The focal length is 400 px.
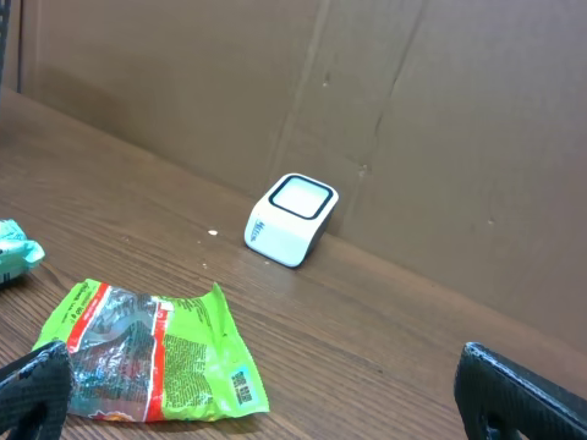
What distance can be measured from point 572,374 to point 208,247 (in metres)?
0.47

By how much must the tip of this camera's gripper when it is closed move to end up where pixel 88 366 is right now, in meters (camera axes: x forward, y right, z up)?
(0.167, -0.134, -0.066)

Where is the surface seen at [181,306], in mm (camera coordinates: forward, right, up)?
(340, -98, -75)

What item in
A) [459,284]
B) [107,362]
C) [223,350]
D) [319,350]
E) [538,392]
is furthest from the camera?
[459,284]

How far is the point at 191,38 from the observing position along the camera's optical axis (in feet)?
2.27

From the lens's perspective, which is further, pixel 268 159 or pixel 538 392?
pixel 268 159

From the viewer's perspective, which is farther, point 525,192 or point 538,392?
point 525,192

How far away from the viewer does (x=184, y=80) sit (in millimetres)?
717

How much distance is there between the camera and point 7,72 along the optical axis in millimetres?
914

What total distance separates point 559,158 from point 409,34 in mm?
253

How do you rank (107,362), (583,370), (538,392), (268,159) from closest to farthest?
(538,392) < (107,362) < (583,370) < (268,159)

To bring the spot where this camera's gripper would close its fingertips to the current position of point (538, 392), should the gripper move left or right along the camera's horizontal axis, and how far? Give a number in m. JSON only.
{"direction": "right", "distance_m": 0.050}

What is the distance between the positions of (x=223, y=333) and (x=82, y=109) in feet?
2.39

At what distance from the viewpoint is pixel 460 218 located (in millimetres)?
589

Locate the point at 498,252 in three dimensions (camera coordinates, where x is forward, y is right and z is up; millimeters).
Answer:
(581, 287, -46)

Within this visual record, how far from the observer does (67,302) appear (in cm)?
30.7

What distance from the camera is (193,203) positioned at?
2.033ft

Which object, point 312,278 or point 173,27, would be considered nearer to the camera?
point 312,278

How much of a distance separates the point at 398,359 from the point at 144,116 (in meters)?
0.65

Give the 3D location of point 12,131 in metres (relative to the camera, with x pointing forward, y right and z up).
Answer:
(0.667, -0.504, 0.159)

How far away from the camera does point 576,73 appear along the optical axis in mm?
500

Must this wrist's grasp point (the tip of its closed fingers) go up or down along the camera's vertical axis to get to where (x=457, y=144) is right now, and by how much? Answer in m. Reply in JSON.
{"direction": "up", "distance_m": 0.139}

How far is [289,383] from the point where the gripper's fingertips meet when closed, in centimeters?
27.4

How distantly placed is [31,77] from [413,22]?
855 millimetres

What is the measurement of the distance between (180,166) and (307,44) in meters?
0.33

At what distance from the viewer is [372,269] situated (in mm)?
597

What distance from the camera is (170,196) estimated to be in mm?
617
